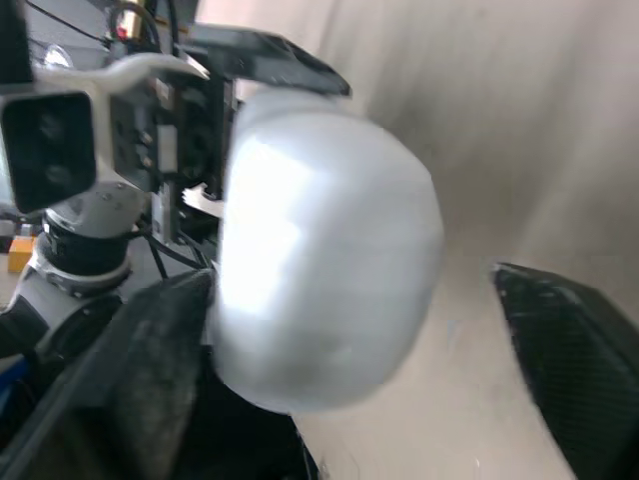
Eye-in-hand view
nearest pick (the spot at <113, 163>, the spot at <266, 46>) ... the spot at <266, 46>
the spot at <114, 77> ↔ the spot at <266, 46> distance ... 7.7 centimeters
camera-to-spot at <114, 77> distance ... 16.0 centimeters
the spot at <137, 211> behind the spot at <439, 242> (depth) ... 21.2 centimeters
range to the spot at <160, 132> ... 15.8 centimeters
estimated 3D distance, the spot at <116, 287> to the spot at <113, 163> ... 18.8 centimeters
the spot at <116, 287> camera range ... 32.3 centimeters
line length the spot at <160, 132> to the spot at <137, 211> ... 15.4 centimeters
